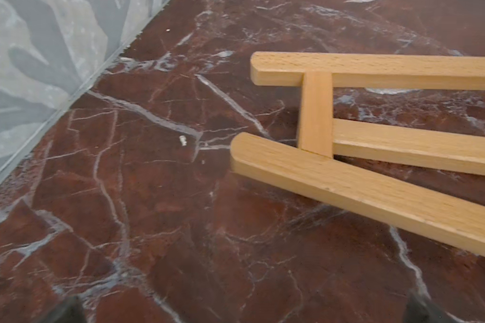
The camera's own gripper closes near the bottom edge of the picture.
Operator: Along the approach axis only, how far from the fingertips to the small easel @ (479,154) in meters? Reply in plain English.
Robot: The forward distance from the fingertips along the gripper's axis to the small easel @ (479,154) is 0.100 m.
Operator: Does the small easel @ (479,154) sit on the left-hand side of the gripper in this picture? (yes/no)
Robot: no
